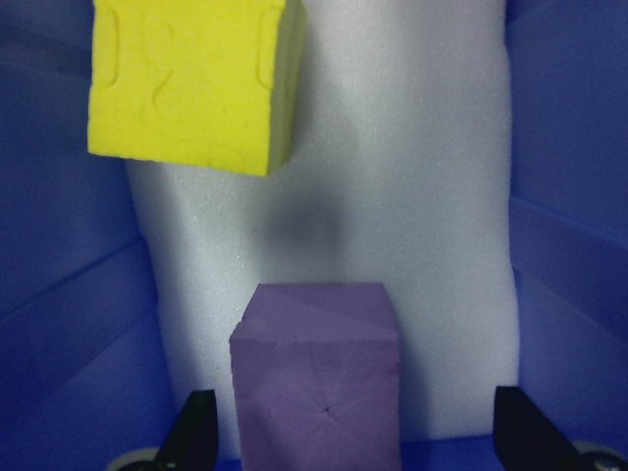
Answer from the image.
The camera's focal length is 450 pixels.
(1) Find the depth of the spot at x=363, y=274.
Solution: 21.6 cm
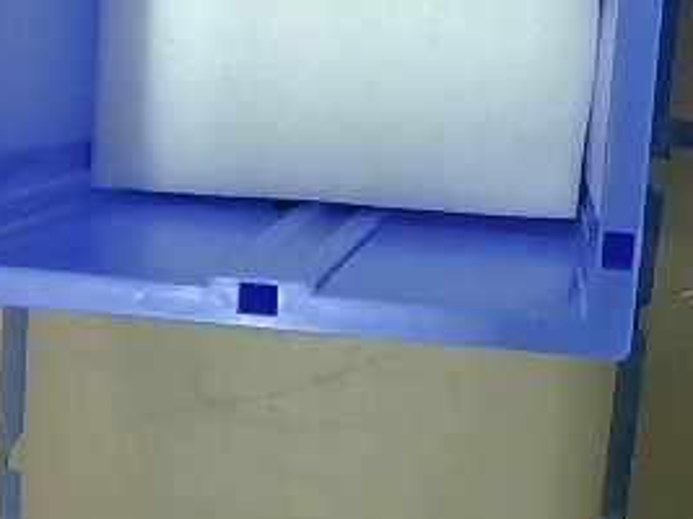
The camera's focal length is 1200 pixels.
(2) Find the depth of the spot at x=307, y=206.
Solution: 43.9 cm
